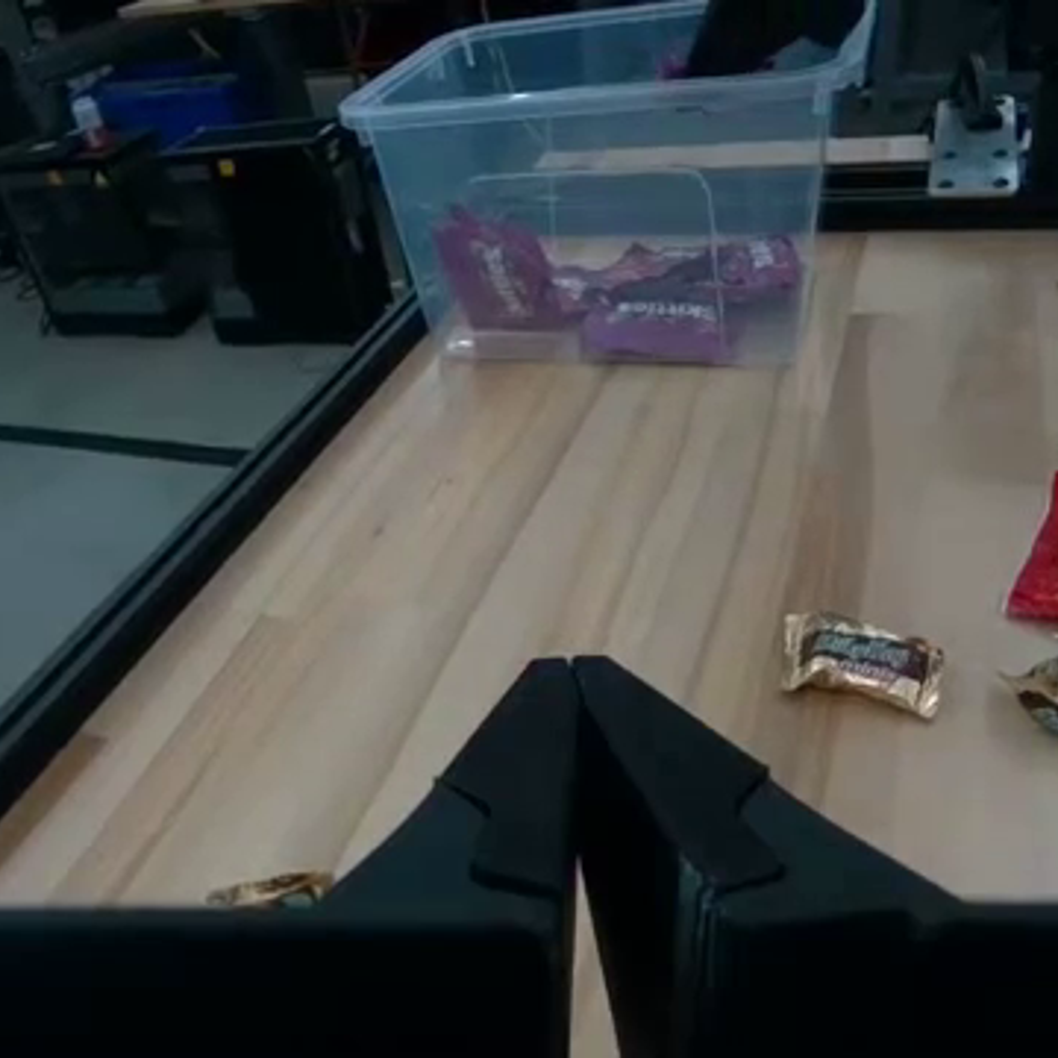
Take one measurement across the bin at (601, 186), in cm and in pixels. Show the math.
True span ≈ 21.9 cm
Opposite edges: (382, 178), (817, 185)
Span in pixels = √((817 − 382)² + (185 − 178)²) = 435 px
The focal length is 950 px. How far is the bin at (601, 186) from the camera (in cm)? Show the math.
Depth = focal length × true span ÷ span in pixels = 950 × 21.9 ÷ 435 = 47.8 cm
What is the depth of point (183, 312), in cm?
289.4
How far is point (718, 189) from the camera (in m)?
0.450
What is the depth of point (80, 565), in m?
1.981
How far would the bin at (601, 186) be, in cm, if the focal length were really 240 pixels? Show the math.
Depth = focal length × true span ÷ span in pixels = 240 × 21.9 ÷ 435 = 12.1 cm
